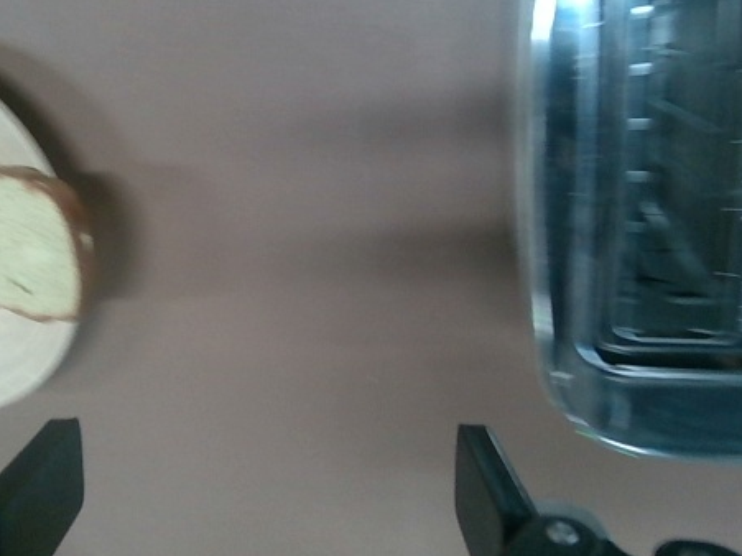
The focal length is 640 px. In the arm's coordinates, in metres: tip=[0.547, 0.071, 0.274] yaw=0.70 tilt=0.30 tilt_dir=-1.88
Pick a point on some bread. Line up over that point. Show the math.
Bread: pixel (22, 224)
Spot straight below the gripper: (403, 185)
Error right in the picture ≈ -0.257 m
Error up in the picture ≈ -0.028 m
Picture right, in the arm's axes = (cos(yaw), sin(yaw)) = (cos(0.70), sin(0.70)) = (0.765, 0.644)
Picture up, in the arm's axes = (-sin(yaw), cos(yaw)) = (-0.644, 0.765)
Move = error right * picture right + error up * picture up = -0.257 * (0.765, 0.644) + (-0.028) * (-0.644, 0.765) = (-0.179, -0.187) m
Target = tip + move = (0.547, 0.071) + (-0.179, -0.187) = (0.368, -0.116) m
Distance to move = sqrt((-0.179)^2 + (-0.187)^2) = 0.259 m
Lined up already (within 0.02 m)? 0.259 >= 0.02, so no
